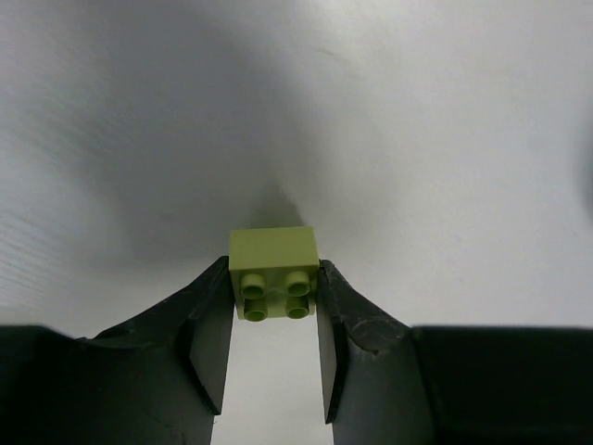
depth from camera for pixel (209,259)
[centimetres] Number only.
16.3
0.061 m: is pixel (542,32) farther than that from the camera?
Yes.
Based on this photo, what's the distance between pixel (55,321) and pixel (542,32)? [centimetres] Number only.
23.2
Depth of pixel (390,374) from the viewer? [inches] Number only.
1.8
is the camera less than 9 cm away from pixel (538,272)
No.
